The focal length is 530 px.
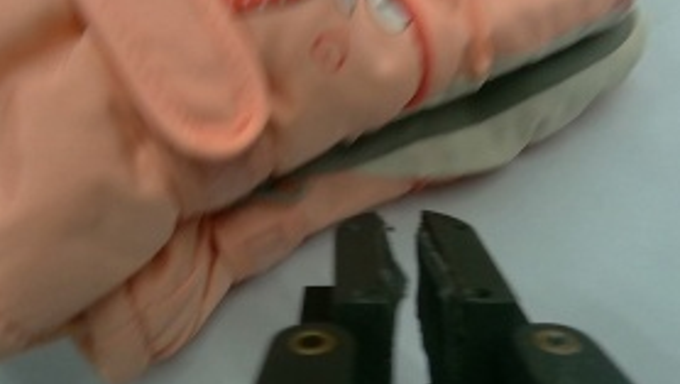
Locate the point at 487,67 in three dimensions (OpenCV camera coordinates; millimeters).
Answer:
(42, -35, 150)

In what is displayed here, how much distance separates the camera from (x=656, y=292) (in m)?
0.157

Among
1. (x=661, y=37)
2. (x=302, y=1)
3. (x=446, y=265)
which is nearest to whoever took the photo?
(x=446, y=265)

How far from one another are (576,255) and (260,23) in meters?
0.118

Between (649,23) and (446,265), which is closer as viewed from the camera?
(446,265)

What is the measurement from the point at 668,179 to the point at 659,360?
0.206 feet

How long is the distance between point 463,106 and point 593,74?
5.0 cm

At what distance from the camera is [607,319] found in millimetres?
155

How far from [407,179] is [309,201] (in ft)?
0.111

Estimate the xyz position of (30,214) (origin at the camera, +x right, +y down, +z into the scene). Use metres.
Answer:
(-0.066, 0.005, 0.115)

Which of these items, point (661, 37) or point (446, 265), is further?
point (661, 37)

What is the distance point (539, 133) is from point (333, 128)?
0.080 m

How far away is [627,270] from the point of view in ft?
0.531

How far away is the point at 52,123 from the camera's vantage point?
11.6 cm

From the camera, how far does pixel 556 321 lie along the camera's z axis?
0.511 feet

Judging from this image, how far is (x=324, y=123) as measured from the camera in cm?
14.3

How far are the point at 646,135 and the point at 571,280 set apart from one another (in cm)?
6.4

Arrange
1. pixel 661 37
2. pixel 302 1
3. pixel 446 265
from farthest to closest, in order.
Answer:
pixel 661 37, pixel 302 1, pixel 446 265

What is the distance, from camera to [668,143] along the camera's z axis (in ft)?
0.600

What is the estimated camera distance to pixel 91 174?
0.118 meters

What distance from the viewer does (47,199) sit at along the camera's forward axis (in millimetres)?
116

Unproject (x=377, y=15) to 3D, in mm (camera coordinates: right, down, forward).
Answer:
(10, -45, 139)

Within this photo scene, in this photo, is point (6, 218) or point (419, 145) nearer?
point (6, 218)
